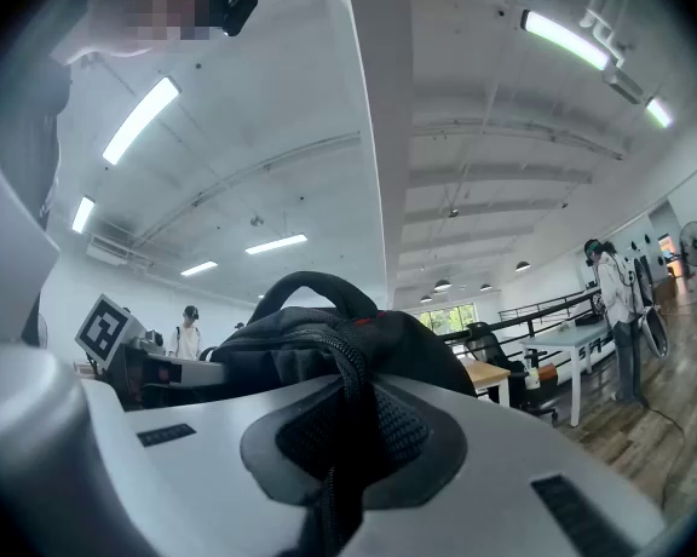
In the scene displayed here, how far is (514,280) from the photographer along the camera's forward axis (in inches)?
227.70

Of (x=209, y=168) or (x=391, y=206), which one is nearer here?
(x=391, y=206)

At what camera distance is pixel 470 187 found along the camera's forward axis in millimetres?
3086

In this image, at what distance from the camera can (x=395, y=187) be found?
1.264 meters

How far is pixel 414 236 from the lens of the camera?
5175 millimetres

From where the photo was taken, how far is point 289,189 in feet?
9.840

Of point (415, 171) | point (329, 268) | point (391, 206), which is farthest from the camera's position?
point (329, 268)

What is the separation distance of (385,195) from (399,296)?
686.9 centimetres

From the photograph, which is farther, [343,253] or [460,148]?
[343,253]

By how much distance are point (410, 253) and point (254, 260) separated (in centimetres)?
499.7

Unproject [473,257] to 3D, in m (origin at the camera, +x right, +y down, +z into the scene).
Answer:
(4.731, -0.829, 6.056)

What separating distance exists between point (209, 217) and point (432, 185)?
173.93 inches

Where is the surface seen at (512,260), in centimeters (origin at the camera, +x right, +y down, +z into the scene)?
(644.0, -73.4, 567.4)

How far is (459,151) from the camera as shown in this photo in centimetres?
238.4

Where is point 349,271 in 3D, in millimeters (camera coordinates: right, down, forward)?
(21, -251, 6867)

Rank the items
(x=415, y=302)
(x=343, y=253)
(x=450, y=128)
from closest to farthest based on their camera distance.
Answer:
(x=450, y=128), (x=343, y=253), (x=415, y=302)

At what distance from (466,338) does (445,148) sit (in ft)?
9.236

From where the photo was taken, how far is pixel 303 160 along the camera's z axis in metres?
2.249

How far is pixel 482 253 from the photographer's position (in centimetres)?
599.1

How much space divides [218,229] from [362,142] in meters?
3.545

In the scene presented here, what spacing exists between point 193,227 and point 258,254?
1986 mm

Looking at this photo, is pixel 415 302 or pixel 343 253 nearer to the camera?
pixel 343 253

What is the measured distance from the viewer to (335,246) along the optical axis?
5.268 m
